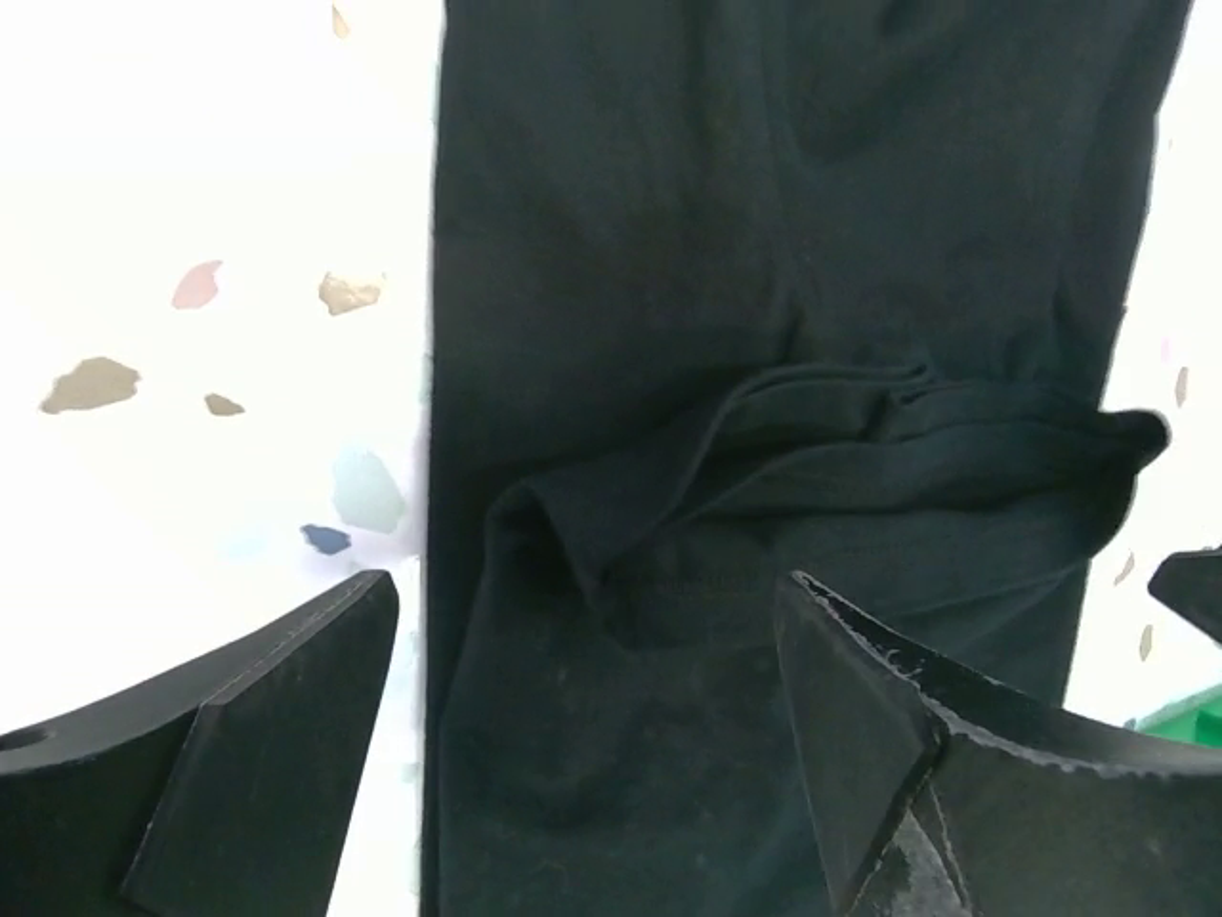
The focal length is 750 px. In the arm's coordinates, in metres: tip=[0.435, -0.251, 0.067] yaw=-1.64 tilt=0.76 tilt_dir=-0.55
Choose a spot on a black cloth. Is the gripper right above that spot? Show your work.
Black cloth: at (783, 262)
Where the gripper would land: (518, 532)
Offset right in the image: about 0.080 m
Offset up in the image: about 0.070 m
Image right, in the arm's axes = (cos(yaw), sin(yaw)) = (cos(-1.64), sin(-1.64)) = (-0.069, -0.998)
Image up, in the arm's axes = (-sin(yaw), cos(yaw)) = (0.998, -0.069)
Move = offset right * image right + offset up * image up = 0.080 * (-0.069, -0.998) + 0.070 * (0.998, -0.069) = (0.064, -0.085) m
New position = tip + move = (0.435, -0.251) + (0.064, -0.085) = (0.499, -0.336) m
Distance to move = sqrt(0.064^2 + (-0.085)^2) = 0.106 m
Lined up (within 0.02 m)? 0.106 >= 0.02, so no
